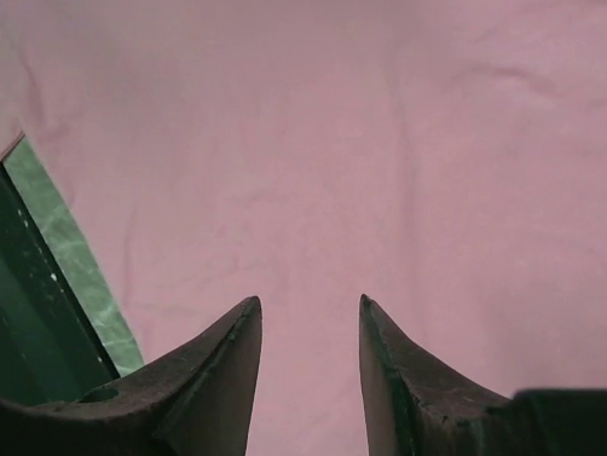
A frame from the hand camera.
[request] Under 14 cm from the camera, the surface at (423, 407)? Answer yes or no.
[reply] Yes
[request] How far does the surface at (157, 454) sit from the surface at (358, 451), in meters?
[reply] Roughly 0.304 m in a straight line.
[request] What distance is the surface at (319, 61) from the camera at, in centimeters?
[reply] That's 34.0 cm.
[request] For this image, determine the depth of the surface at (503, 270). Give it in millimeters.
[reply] Roughly 306 mm from the viewpoint.
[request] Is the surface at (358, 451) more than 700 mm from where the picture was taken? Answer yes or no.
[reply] No
